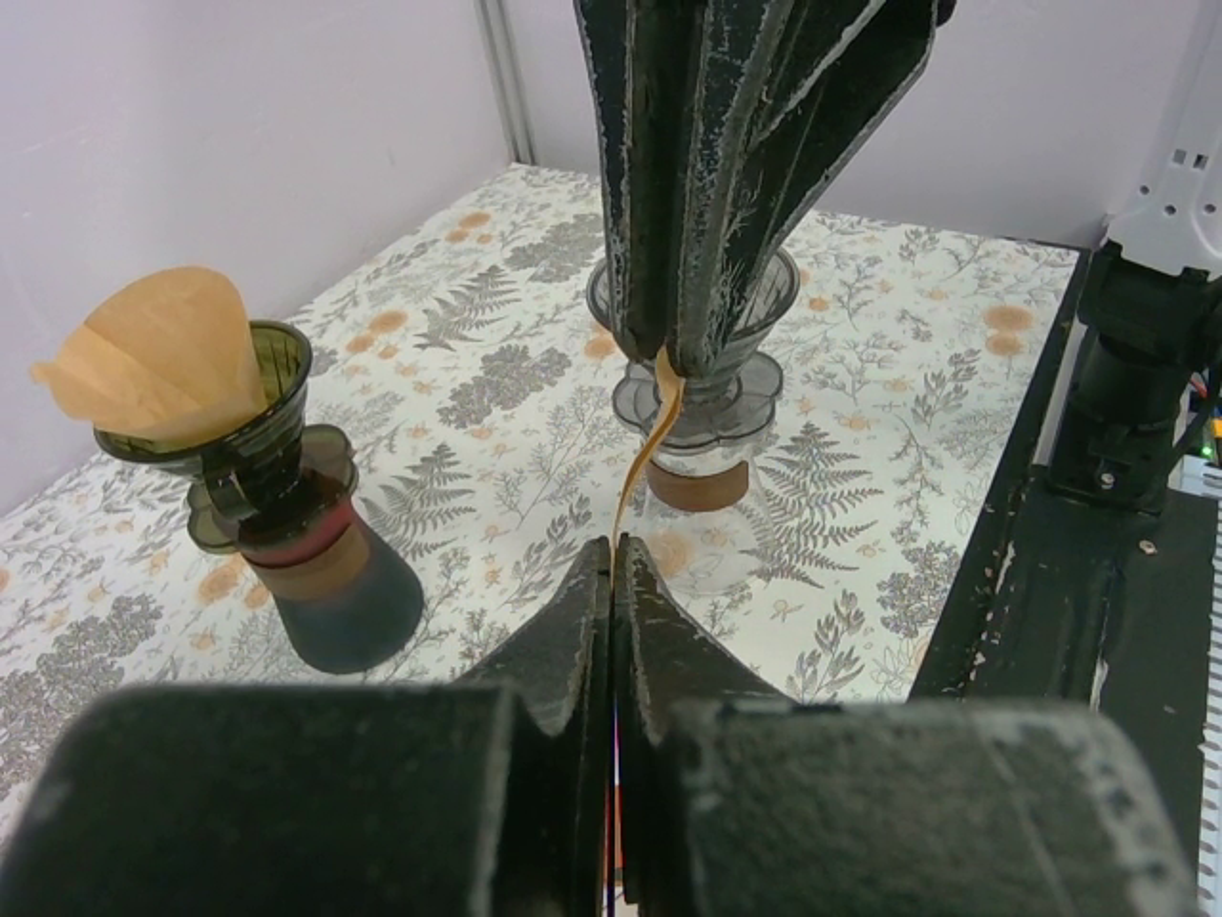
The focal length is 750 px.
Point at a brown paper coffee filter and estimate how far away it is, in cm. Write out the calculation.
Position in the image: (159, 367)
Edge pixels: (87, 420), (245, 315)
Size in the image = √((245 - 87)² + (420 - 315)²) = 190 px
Physical size ≈ 8.0 cm
Depth = focal length · physical size / size in the image = 750 · 8.0 / 190 = 31.6 cm
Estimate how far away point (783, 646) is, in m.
0.457
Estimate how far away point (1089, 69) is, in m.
0.667
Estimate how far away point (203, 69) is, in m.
0.677
